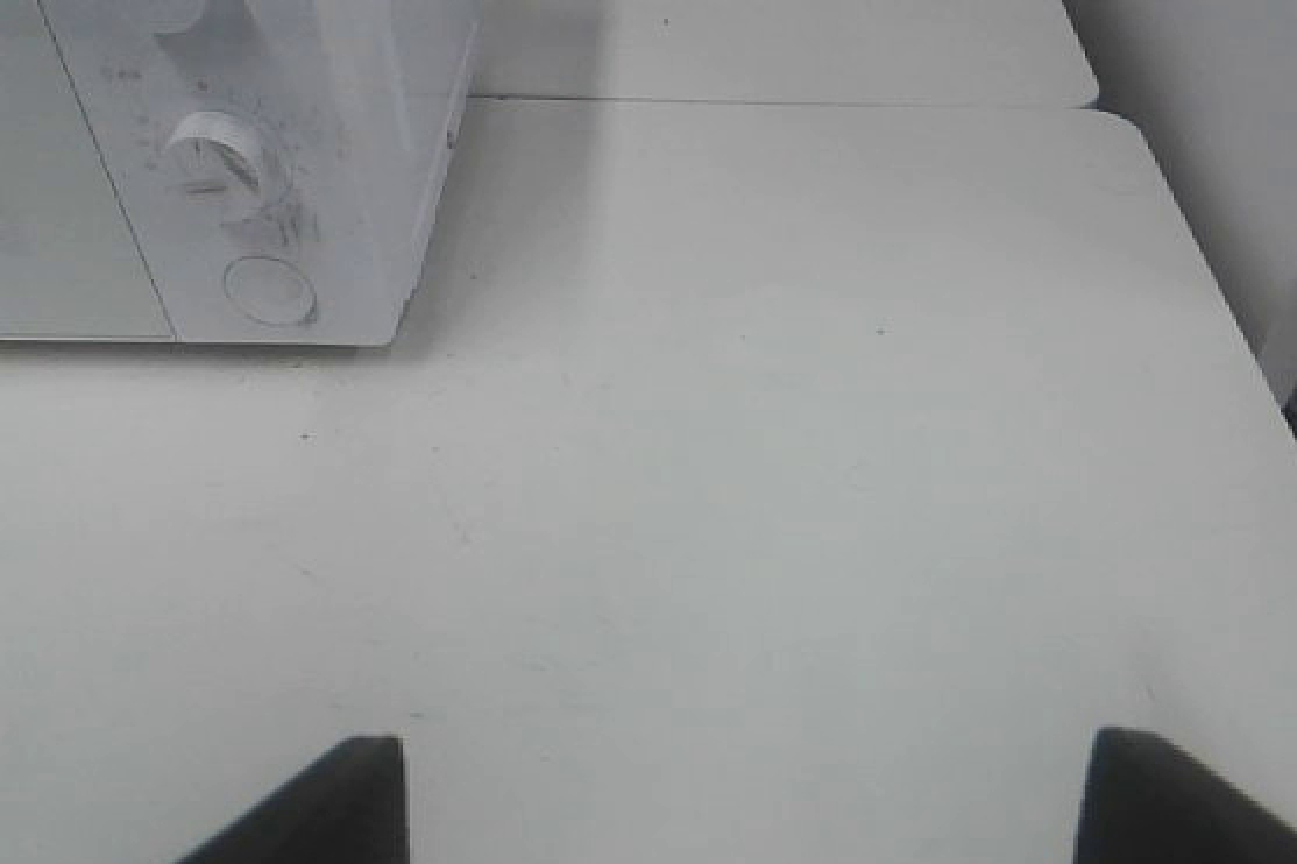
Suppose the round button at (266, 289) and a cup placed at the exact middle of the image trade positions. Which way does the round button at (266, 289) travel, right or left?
Right
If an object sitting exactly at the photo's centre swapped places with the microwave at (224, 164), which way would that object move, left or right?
Left
